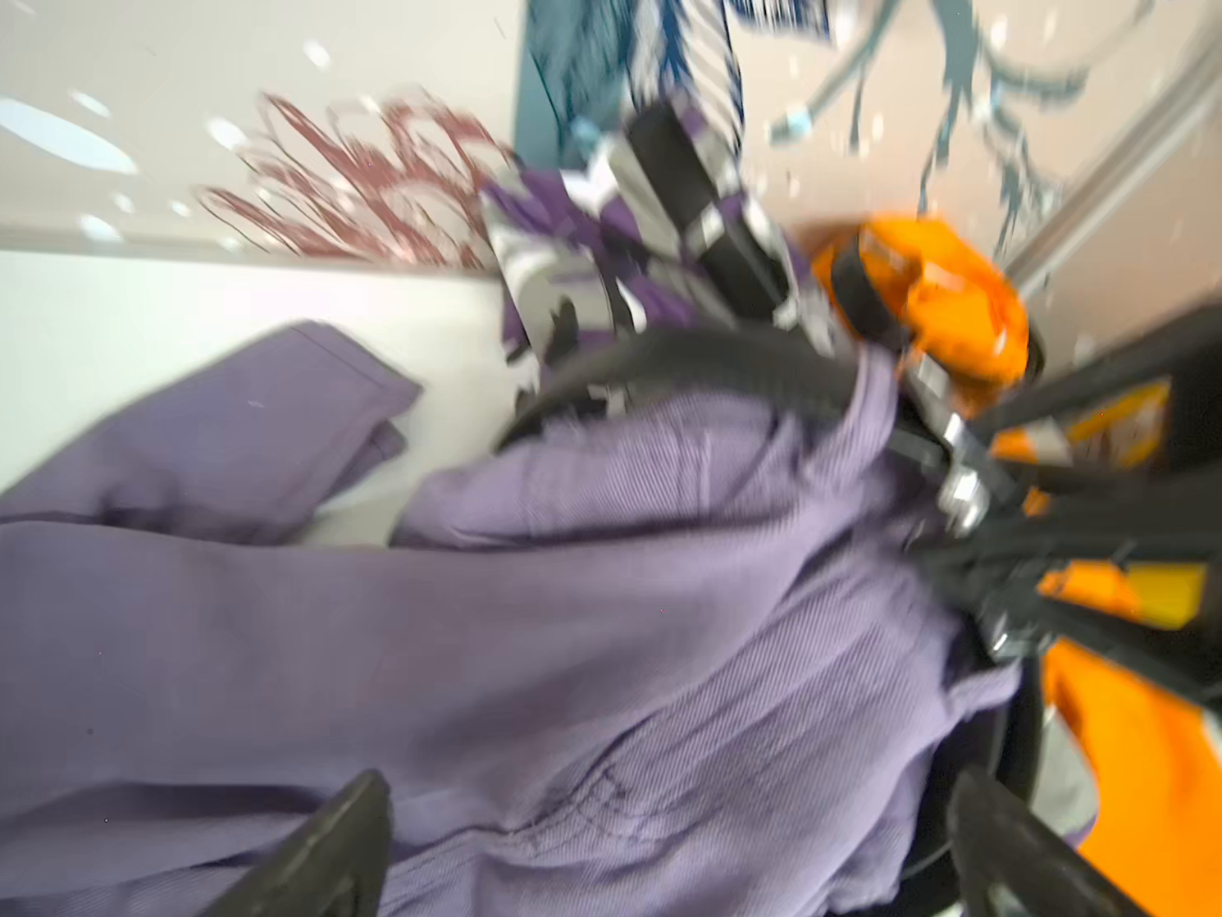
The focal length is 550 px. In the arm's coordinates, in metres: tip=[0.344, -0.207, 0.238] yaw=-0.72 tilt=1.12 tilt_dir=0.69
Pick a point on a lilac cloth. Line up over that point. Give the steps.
Lilac cloth: at (630, 664)
Spot straight below the gripper: (561, 848)
Offset right in the image ~ 0.009 m
Offset up in the image ~ 0.043 m
Image right, in the arm's axes = (cos(yaw), sin(yaw)) = (cos(-0.72), sin(-0.72)) = (0.752, -0.659)
Image up, in the arm's axes = (-sin(yaw), cos(yaw)) = (0.659, 0.752)
Move = offset right * image right + offset up * image up = 0.009 * (0.752, -0.659) + 0.043 * (0.659, 0.752) = (0.035, 0.026) m
Target = tip + move = (0.344, -0.207) + (0.035, 0.026) = (0.379, -0.181) m
Length of the move = sqrt(0.035**2 + 0.026**2) = 0.044 m
Lined up before the move (within 0.02 m)? 0.044 >= 0.02, so no
